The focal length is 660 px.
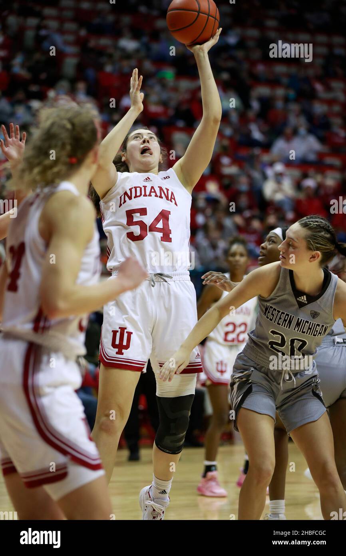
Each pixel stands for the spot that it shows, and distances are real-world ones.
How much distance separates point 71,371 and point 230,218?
33.3 ft

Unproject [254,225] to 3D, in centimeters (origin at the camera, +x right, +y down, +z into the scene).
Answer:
(152, -99, 1239)

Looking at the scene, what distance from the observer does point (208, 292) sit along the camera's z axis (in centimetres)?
660

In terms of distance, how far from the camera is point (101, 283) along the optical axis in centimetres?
244

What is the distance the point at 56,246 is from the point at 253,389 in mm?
1738

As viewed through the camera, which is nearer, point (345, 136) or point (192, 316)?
point (192, 316)

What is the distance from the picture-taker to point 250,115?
619 inches

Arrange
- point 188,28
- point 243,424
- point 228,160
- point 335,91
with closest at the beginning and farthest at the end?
1. point 243,424
2. point 188,28
3. point 228,160
4. point 335,91

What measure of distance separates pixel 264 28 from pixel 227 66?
2599mm

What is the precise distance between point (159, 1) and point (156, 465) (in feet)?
50.5

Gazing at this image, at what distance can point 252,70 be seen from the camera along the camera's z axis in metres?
17.1

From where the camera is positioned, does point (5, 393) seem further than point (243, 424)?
No

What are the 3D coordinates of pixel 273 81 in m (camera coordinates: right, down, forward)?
(2.59, -5.04, 17.06)

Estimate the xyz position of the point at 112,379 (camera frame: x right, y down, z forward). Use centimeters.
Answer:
(-33, 55, 365)

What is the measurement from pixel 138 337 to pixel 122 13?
14.3 metres

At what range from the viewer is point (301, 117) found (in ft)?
53.3

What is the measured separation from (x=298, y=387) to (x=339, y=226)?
1033cm

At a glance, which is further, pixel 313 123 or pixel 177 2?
pixel 313 123

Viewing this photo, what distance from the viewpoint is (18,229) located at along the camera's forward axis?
7.97ft

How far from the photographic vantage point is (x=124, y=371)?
3.67 m

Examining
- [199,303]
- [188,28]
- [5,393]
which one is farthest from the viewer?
[199,303]

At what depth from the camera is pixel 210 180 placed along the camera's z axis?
1330 cm

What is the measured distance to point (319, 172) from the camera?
15.1m
